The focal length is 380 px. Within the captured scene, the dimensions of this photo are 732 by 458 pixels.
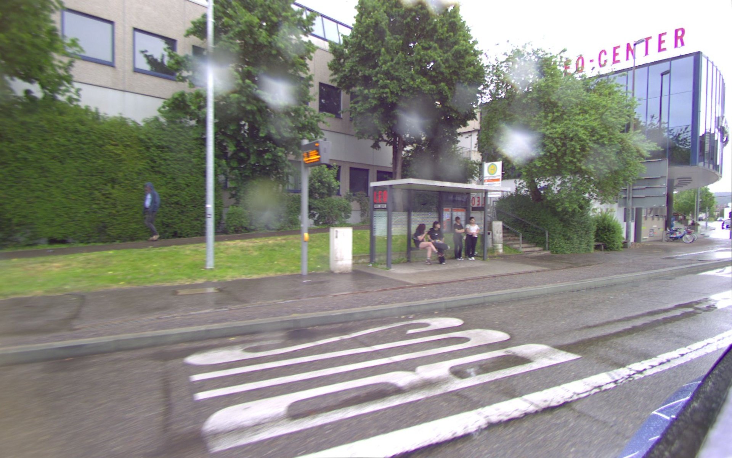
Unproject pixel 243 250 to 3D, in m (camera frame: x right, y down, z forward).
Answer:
(-3.41, 0.72, 11.01)

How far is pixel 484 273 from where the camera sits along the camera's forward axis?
10.4 metres

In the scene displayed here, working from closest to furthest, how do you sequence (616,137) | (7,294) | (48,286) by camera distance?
1. (7,294)
2. (48,286)
3. (616,137)

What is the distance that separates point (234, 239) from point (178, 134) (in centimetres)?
483

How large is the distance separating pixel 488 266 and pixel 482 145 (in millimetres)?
11124

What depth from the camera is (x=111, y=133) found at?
12.1 m

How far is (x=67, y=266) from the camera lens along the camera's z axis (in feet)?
27.3

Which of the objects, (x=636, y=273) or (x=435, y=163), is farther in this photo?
(x=435, y=163)

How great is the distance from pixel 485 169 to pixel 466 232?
2.62 metres

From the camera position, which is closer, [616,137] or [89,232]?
[89,232]

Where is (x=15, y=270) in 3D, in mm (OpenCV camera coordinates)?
(-7135, 916, 7805)

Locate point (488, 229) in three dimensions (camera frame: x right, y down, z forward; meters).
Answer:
(4.55, 0.15, 13.53)

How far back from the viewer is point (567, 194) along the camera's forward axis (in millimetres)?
15454

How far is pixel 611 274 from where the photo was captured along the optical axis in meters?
10.1

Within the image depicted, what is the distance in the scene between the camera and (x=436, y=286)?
27.0 ft

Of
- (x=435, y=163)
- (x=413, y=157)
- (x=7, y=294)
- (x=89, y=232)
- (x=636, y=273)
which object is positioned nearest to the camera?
(x=7, y=294)

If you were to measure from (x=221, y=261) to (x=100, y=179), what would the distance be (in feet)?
17.6

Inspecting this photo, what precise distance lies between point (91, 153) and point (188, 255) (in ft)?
16.5

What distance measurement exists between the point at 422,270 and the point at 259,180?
8688mm

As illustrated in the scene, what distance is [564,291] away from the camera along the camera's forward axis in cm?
847

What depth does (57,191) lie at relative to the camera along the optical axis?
36.4 feet

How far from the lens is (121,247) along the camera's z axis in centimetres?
1013

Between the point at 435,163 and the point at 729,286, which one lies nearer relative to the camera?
the point at 729,286
